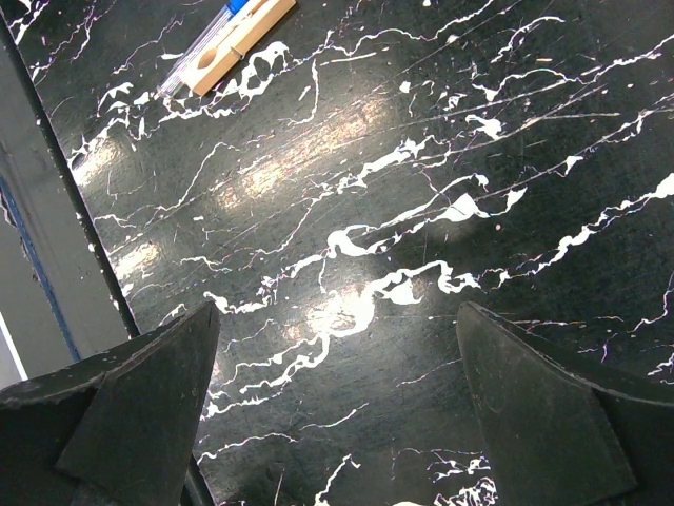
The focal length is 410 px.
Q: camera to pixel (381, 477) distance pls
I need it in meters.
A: approximately 0.266 metres
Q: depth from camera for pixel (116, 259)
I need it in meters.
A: approximately 0.319 metres
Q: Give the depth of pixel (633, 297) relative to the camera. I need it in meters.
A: approximately 0.217 metres
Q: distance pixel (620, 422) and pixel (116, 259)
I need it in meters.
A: approximately 0.338 metres
